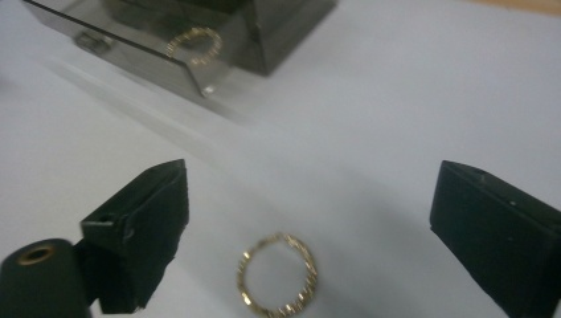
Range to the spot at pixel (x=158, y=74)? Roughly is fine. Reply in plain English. The estimated depth of the spot at pixel (x=158, y=74) from the camera is 22 centimetres.
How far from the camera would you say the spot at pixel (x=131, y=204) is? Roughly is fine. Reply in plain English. The spot at pixel (x=131, y=204) lies at roughly 6 centimetres from the camera.
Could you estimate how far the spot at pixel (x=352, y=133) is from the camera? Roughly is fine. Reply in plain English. Along the camera's viewing axis, the spot at pixel (x=352, y=133) is 21 centimetres out.
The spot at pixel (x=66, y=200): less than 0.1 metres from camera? no
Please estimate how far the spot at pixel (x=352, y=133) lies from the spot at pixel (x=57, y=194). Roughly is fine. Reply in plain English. The distance separating the spot at pixel (x=352, y=133) and the spot at pixel (x=57, y=194) is roughly 22 centimetres.
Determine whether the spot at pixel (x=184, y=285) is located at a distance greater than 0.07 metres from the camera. yes
